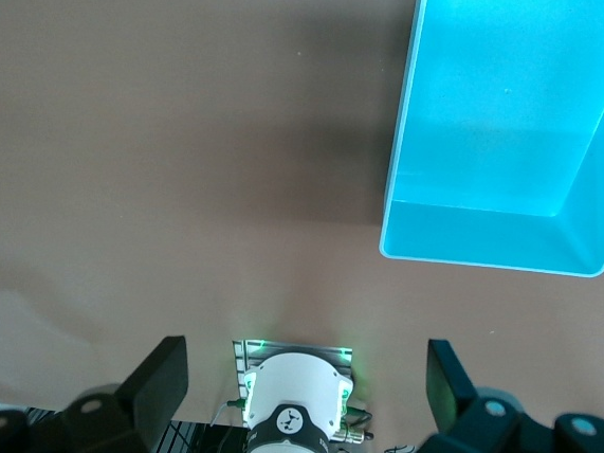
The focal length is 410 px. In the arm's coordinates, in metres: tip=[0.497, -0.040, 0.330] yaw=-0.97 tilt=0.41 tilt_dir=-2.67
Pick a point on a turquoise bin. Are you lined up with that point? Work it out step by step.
Turquoise bin: pixel (533, 141)
Where the gripper would land: (341, 103)
Error right in the picture ≈ 0.217 m
Error up in the picture ≈ -0.042 m
Picture right, in the arm's axes = (cos(yaw), sin(yaw)) = (cos(-0.97), sin(-0.97)) = (0.565, -0.825)
Picture up, in the arm's axes = (-sin(yaw), cos(yaw)) = (0.825, 0.565)
Move = error right × picture right + error up × picture up = 0.217 × (0.565, -0.825) + (-0.042) × (0.825, 0.565) = (0.088, -0.203) m
New position = tip + move = (0.497, -0.040) + (0.088, -0.203) = (0.585, -0.243) m
Length of the move = √(0.088² + (-0.203)²) = 0.221 m
Lined up (within 0.02 m)? 0.221 ≥ 0.02, so no
